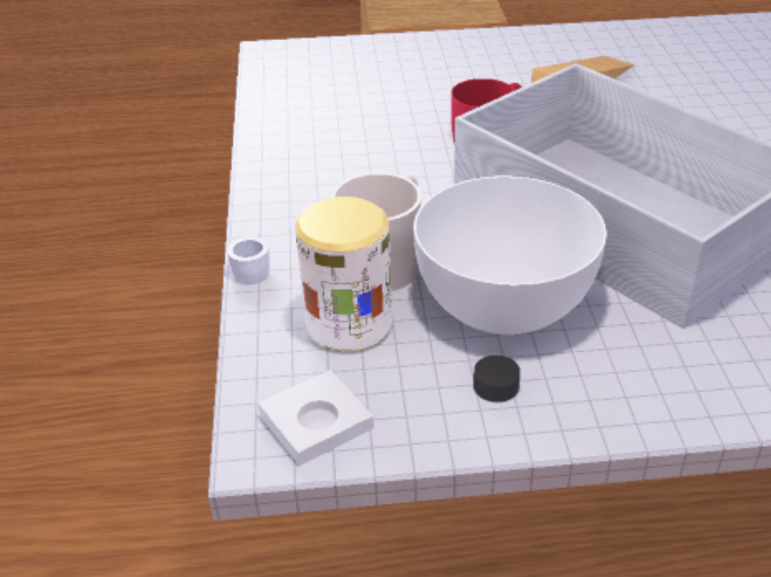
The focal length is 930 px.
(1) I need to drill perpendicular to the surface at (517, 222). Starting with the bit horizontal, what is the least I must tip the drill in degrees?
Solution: 21
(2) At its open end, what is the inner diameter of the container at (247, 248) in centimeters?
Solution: 2.8
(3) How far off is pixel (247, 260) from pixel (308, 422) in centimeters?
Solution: 19.1
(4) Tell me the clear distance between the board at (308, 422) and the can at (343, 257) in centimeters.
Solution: 3.4
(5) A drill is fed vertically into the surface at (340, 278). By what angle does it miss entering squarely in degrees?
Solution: 90
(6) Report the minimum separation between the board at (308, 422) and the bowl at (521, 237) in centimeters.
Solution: 10.6
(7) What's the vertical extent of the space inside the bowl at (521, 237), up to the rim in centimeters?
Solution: 7.4
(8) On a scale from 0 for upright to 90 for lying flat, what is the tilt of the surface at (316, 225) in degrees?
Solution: 90
